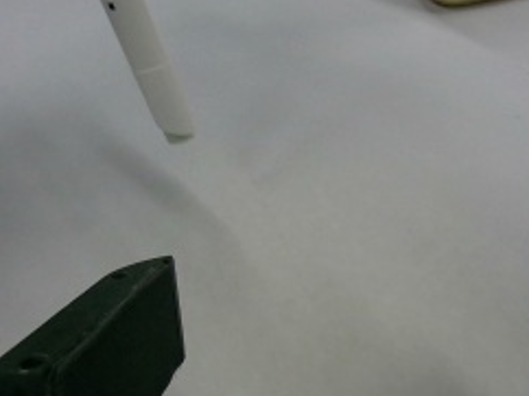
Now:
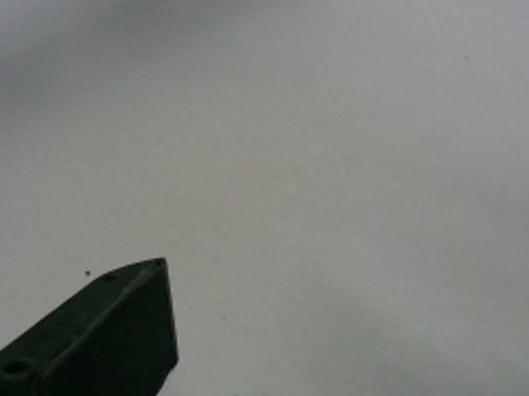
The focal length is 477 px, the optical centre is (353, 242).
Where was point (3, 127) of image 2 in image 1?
[74, 196]
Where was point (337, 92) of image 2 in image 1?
[509, 231]
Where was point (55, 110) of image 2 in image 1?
[140, 182]
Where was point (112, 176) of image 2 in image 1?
[221, 308]
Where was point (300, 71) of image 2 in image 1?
[454, 184]
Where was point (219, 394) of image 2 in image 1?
out of view
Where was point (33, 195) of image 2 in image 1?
hidden
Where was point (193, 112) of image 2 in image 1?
[319, 223]
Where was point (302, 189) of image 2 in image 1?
[488, 390]
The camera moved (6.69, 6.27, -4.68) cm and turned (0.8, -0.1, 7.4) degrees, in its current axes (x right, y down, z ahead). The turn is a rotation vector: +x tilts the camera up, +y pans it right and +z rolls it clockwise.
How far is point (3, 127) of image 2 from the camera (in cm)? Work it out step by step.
In image 1: (74, 196)
Lens distortion: small
Without the rotation = (74, 196) rotated by (-0.8, 0.1, -7.4) degrees = (72, 239)
Shift in y = 239 − 127 = 112 px
Pixels from centre = 239 − 242 = -3 px
Depth = (focal length × move down − pixels from centre × move ahead) ÷ shift = (477 × 6.27 − (-3) × (-4.68)) ÷ 112 = (2990.79 − 14.04) ÷ 112 = 2976.75 ÷ 112 = 26.6 cm
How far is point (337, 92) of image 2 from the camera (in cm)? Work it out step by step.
In image 1: (509, 231)
Lens distortion: small
Without the rotation = (509, 231) rotated by (-0.8, 0.1, -7.4) degrees = (508, 218)
Shift in x = 508 − 337 = 171 px
Pixels from centre = 508 − 353 = 155 px
Depth = (focal length × move right − pixels from centre × move ahead) ÷ shift = (477 × 6.69 − 155 × (-4.68)) ÷ 171 = (3191.13 − (-725.4)) ÷ 171 = 3916.53 ÷ 171 = 22.9 cm
